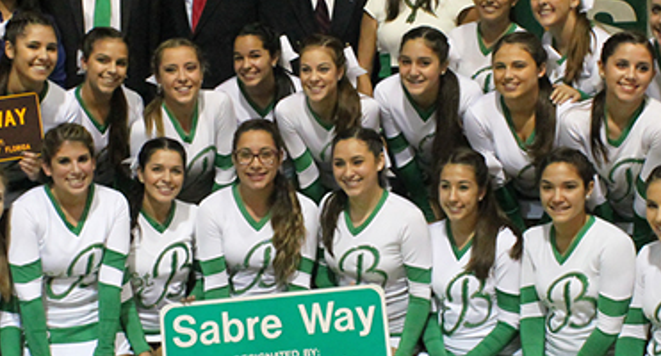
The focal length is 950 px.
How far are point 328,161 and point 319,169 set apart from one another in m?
0.07

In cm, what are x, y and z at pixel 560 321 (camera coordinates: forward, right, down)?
(331, 78, 49)

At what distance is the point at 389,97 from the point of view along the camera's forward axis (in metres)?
3.77

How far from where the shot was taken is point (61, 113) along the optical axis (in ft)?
11.7

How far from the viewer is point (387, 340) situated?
3416 millimetres

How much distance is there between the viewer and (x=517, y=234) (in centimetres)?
351

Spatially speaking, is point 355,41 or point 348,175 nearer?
point 348,175

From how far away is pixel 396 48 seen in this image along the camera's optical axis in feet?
13.4

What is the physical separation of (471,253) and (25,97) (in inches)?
66.4

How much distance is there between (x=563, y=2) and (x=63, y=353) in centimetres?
230

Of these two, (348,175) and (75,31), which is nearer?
(348,175)

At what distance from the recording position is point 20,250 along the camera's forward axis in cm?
328

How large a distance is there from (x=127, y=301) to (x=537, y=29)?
15.3ft

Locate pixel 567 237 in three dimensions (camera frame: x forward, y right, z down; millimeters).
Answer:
(3270, 800, 201)

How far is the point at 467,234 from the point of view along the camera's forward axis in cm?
346

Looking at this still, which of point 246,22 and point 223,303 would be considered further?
point 246,22

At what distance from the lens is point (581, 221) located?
3.25m

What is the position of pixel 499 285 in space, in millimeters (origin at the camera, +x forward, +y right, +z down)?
(3403, 596, 380)

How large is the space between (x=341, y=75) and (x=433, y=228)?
68 cm

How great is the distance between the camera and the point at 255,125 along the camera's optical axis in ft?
11.3

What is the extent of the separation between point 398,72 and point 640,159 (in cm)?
111
